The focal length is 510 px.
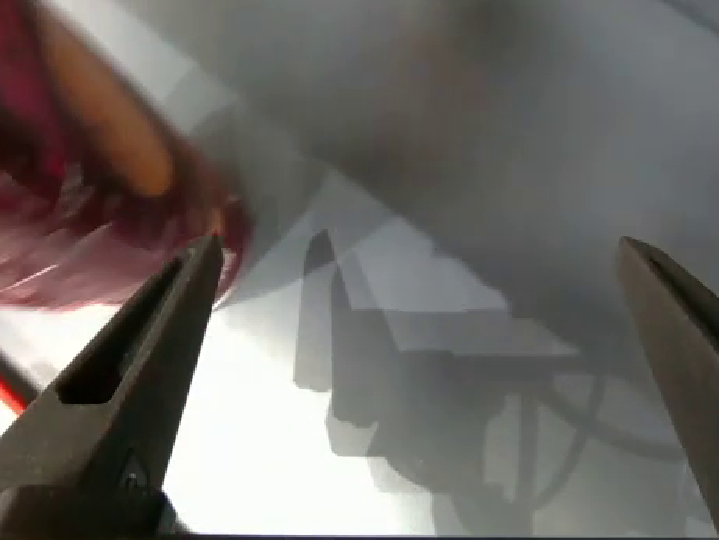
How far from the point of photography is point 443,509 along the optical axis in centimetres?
19.1

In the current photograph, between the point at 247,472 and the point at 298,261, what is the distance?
8.6 centimetres

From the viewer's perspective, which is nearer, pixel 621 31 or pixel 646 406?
pixel 646 406

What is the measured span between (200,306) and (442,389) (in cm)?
11.9

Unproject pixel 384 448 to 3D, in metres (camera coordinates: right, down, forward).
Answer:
(0.010, 0.070, 0.197)

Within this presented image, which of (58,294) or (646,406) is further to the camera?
(646,406)

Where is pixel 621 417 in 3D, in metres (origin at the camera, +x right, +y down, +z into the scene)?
(0.104, 0.059, 0.195)

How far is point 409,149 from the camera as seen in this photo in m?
0.229

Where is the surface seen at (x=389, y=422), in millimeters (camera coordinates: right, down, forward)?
(12, 60, 200)

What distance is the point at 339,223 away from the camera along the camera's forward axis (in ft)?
0.728

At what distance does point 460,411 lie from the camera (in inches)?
7.85

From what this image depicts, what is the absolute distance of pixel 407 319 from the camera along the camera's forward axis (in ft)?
0.688

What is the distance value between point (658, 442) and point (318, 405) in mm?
135

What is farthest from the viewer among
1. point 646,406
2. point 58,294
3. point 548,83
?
point 548,83

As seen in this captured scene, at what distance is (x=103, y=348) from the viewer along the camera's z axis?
8.6 cm

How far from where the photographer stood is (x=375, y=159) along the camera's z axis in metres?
0.229

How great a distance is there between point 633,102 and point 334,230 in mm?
152

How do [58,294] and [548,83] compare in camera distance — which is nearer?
[58,294]

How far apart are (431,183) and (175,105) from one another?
0.127 meters

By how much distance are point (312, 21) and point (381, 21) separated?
0.034 meters

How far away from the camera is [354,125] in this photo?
9.22 inches

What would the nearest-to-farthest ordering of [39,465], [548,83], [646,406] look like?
[39,465] < [646,406] < [548,83]

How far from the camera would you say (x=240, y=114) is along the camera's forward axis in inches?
9.45
